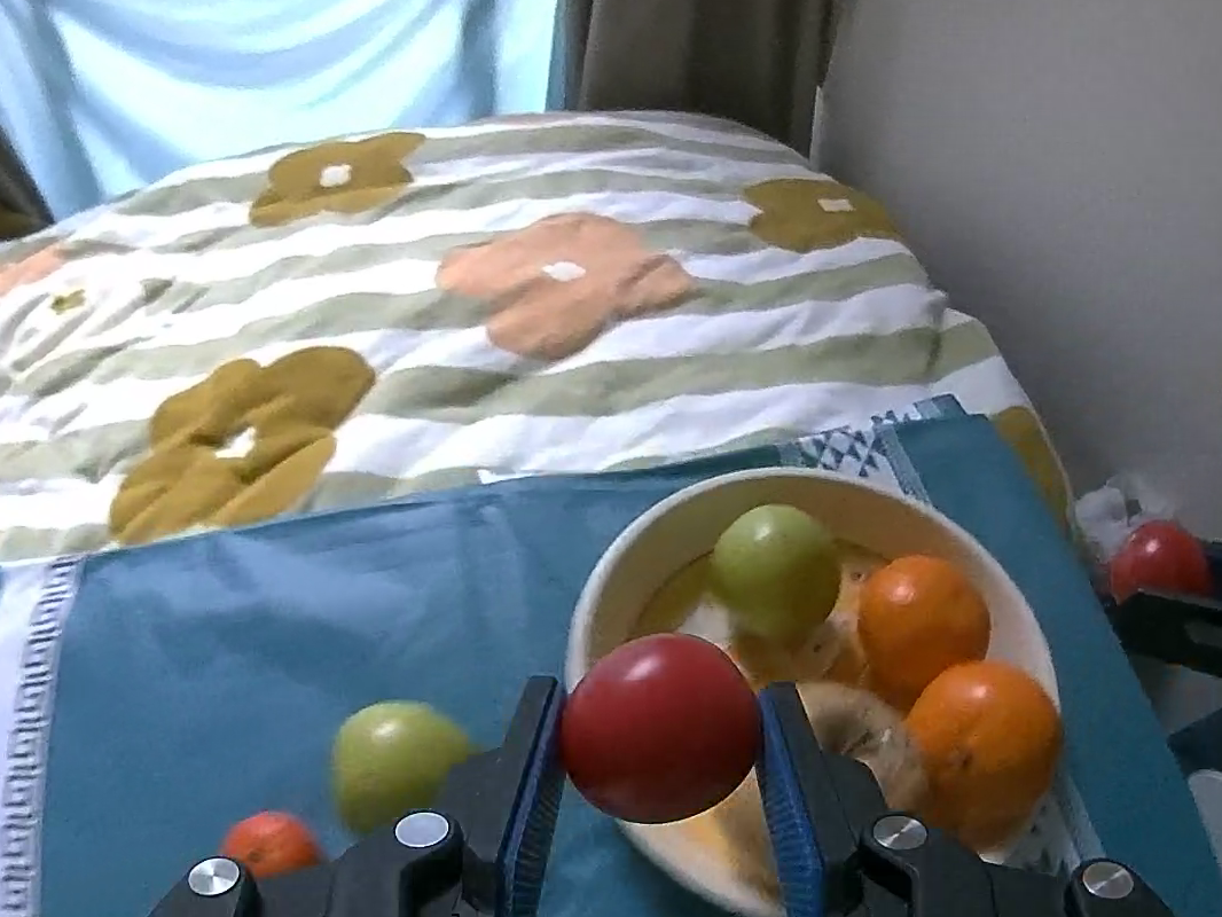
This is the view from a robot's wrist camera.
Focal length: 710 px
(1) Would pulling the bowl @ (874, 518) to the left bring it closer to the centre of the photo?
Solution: Yes.
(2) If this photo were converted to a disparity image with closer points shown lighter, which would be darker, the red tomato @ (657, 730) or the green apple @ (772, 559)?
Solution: The green apple.
